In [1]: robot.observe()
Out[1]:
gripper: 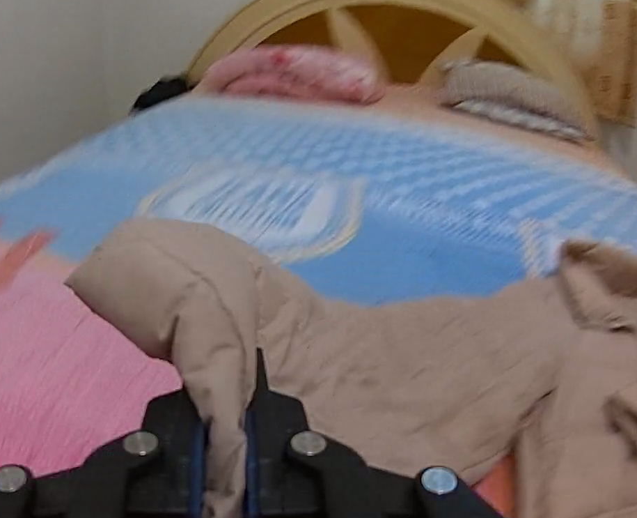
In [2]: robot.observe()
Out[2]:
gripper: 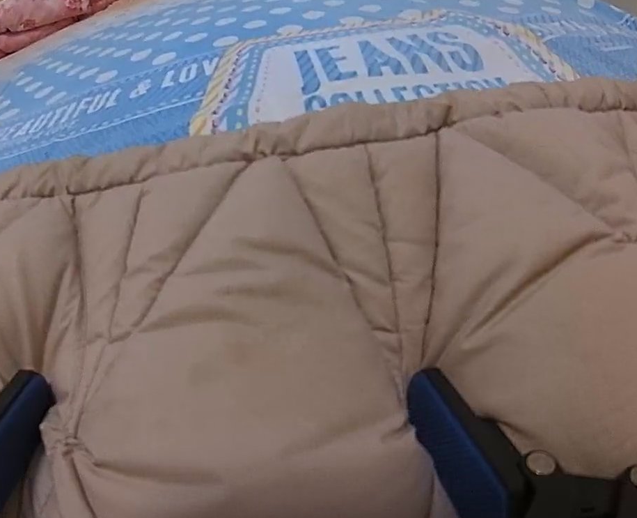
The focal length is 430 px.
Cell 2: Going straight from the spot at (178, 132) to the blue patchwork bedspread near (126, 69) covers 23.7 centimetres.
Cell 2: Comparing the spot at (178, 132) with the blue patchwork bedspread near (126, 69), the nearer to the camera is the spot at (178, 132).
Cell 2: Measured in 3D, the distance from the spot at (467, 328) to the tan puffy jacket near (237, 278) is 6.3 centimetres.
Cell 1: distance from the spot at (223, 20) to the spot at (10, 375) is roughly 189.5 centimetres
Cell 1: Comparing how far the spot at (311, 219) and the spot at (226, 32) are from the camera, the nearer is the spot at (311, 219).
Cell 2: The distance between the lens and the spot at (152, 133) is 30.4 centimetres.
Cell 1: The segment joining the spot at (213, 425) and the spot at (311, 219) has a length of 54.2 centimetres.
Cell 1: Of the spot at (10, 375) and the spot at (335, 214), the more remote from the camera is the spot at (335, 214).
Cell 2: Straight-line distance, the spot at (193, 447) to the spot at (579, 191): 13.5 centimetres.
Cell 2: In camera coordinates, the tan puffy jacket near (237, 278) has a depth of 10.5 centimetres.
